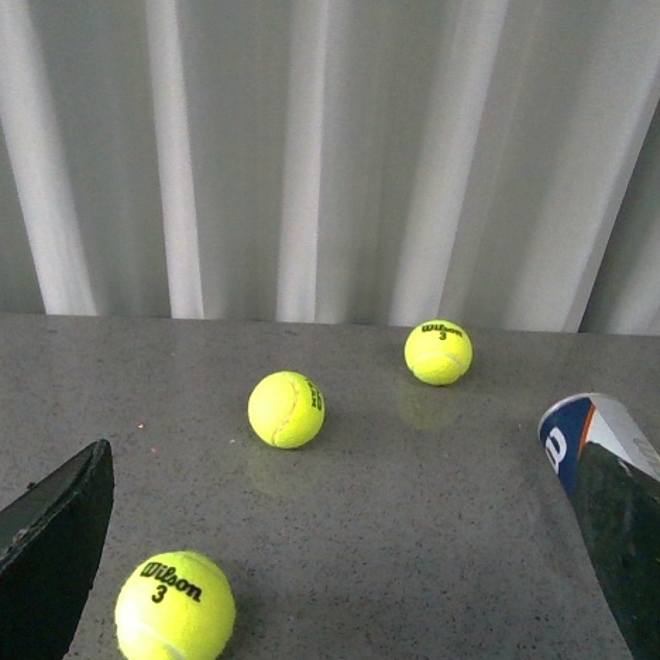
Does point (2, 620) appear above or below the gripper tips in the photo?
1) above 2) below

2)

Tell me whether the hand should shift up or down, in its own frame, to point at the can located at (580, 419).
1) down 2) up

1)

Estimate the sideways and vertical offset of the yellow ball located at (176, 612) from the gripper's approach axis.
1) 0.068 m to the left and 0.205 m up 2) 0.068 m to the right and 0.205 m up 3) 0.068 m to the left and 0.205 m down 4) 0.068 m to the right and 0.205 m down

3)

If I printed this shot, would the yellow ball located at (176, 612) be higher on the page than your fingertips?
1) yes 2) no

2)

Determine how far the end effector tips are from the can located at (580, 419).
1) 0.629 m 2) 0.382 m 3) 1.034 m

2)

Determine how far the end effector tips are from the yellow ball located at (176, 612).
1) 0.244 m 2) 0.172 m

1)

